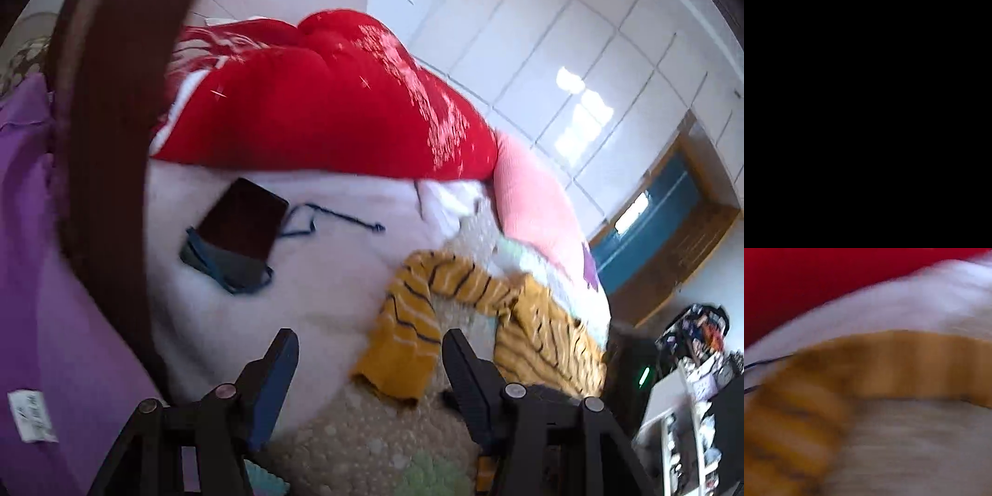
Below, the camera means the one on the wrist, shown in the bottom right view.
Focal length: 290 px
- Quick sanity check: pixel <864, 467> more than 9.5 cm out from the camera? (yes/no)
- yes
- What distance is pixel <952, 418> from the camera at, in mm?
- ~205 mm
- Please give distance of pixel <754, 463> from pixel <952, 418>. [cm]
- ~14.7 cm
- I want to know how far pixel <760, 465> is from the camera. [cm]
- ~17.4 cm
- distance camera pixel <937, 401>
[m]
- ~0.221 m
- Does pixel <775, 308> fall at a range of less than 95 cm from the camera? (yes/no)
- yes
